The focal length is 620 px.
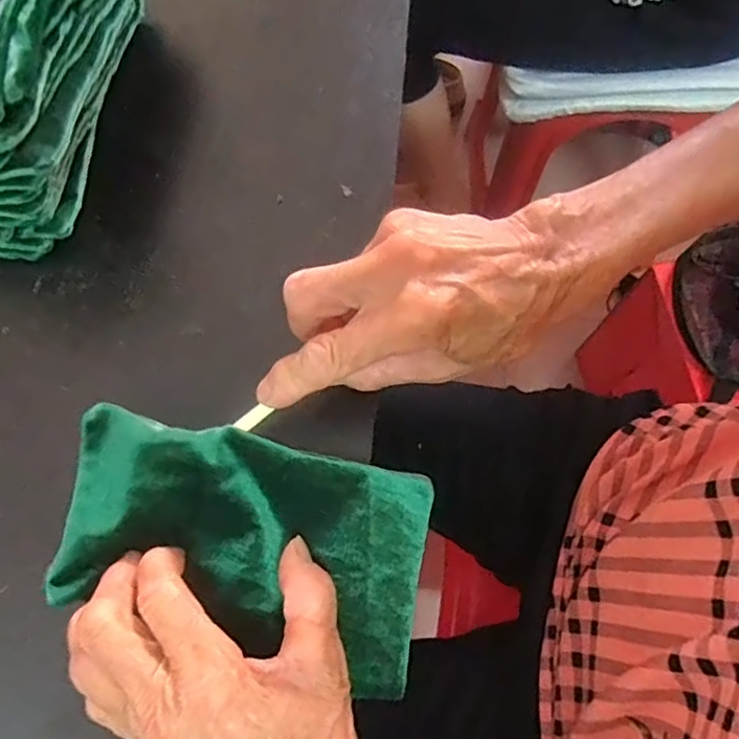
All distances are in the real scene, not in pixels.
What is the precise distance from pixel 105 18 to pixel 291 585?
29.4 centimetres

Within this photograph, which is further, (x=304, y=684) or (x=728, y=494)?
(x=728, y=494)

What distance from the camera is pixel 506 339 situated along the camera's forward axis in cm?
26.0

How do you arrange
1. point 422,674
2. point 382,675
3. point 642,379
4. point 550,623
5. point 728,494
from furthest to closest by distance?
point 642,379 > point 422,674 > point 550,623 > point 728,494 > point 382,675

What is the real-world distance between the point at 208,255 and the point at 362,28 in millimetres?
177

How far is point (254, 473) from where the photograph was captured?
0.919 feet

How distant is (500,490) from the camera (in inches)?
20.43

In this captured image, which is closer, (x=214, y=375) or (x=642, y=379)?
(x=214, y=375)

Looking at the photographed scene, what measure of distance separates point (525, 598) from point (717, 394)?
37.9 centimetres

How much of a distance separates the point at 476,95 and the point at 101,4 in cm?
99.1

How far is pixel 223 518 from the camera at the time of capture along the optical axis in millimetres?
275

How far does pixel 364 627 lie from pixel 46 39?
11.96 inches

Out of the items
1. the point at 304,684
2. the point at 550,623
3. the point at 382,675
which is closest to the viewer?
the point at 304,684

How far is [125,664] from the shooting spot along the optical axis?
0.227m

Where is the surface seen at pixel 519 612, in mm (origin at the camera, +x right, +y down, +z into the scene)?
(121, 197, 498)

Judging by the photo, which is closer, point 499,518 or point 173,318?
point 173,318

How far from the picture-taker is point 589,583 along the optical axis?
14.85 inches

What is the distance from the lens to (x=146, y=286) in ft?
1.075

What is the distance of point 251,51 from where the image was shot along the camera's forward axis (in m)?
0.382

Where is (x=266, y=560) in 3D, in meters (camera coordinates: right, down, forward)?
(-0.046, 0.085, 0.274)

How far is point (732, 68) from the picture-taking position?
0.687 m

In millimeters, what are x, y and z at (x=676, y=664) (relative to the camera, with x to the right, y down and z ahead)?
(140, 134, 281)

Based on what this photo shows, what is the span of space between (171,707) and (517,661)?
0.344 m
